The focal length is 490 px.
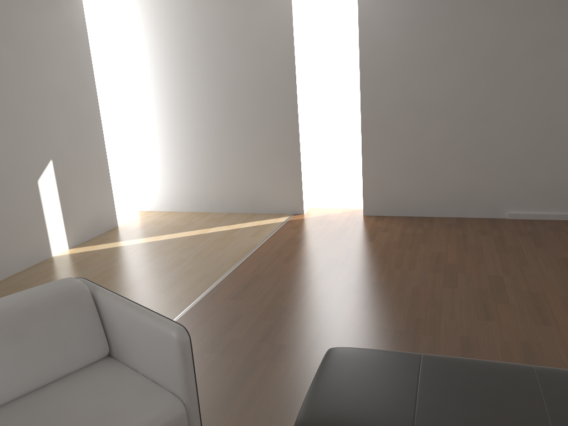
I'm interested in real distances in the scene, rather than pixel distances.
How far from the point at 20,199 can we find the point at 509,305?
13.7 feet

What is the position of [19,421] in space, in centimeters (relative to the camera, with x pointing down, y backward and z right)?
(77, -181, -97)

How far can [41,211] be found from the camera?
4.75 metres

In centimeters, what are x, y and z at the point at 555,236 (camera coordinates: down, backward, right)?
(21, -450, 248)

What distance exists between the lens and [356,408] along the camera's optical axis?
70.8 inches

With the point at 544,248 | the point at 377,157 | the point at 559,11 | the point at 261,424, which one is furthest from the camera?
the point at 377,157

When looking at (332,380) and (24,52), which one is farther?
(24,52)

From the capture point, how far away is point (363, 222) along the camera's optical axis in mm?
5317

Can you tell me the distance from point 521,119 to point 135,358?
433 centimetres

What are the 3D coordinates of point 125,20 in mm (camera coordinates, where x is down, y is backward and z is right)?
(-2299, -5885, -1901)

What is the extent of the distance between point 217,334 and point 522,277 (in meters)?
2.28

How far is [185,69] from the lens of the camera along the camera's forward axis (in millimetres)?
5808

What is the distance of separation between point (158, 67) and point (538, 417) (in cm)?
543

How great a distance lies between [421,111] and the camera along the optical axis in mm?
5105

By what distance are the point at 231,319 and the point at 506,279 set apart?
2.04 meters

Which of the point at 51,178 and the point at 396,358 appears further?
the point at 51,178

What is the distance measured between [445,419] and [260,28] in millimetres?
4672

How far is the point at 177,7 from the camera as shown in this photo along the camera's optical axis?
5638 millimetres

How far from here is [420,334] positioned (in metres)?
2.96

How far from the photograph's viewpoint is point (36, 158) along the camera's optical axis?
4.67 metres

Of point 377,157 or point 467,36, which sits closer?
point 467,36

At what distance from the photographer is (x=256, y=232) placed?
17.1 ft

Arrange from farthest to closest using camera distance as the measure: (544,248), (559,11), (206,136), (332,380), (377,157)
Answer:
(206,136) → (377,157) → (559,11) → (544,248) → (332,380)
